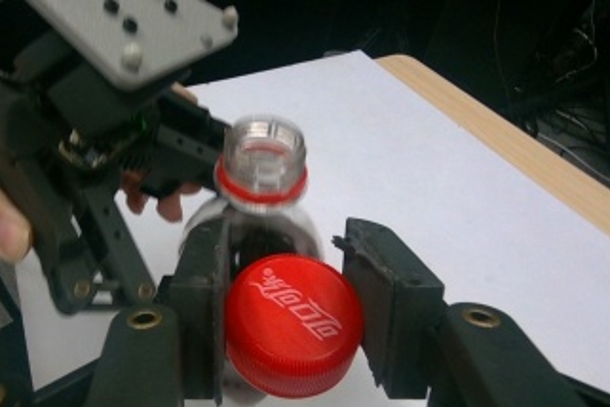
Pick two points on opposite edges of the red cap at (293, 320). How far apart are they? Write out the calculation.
True size: about 3.0 cm
Endpoints: (293, 255), (293, 396)
Size in the image = 396 - 255 = 141 px
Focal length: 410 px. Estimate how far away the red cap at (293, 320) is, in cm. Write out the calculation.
Depth = focal length * true size / size in the image = 410 * 3.0 / 141 = 8.7 cm
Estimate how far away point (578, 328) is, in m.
0.312
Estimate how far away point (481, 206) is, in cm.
39.4
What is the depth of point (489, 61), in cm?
137.1
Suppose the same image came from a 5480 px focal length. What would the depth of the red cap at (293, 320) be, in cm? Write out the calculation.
Depth = focal length * true size / size in the image = 5480 * 3.0 / 141 = 116.6 cm
